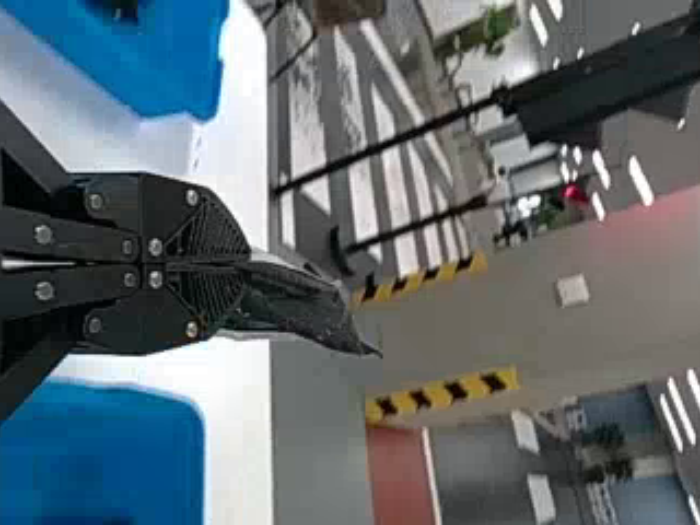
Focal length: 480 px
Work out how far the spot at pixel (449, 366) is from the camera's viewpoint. 2.29 metres
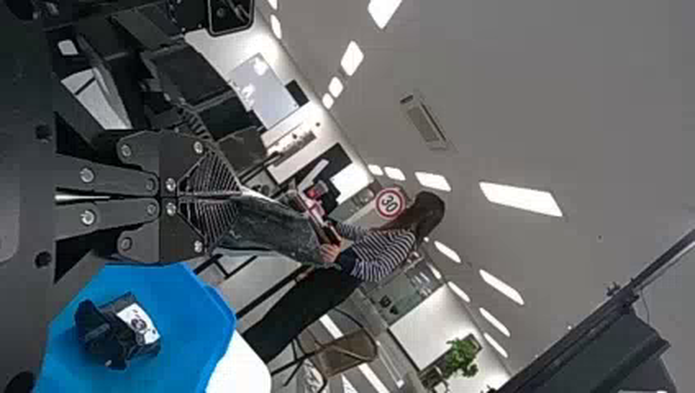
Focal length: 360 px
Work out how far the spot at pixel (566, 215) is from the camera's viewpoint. 3.20 metres
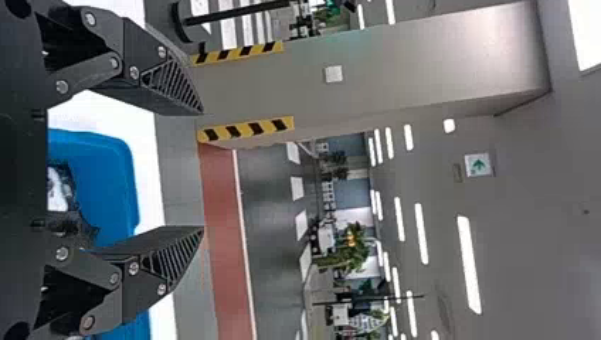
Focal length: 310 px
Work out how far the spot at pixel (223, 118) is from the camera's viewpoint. 2.45 metres
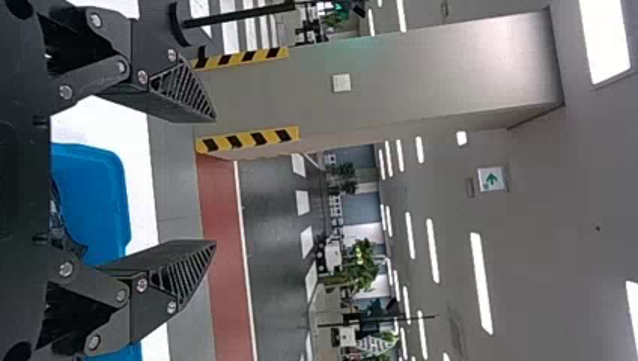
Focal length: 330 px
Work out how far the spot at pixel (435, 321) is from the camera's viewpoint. 6.57 metres
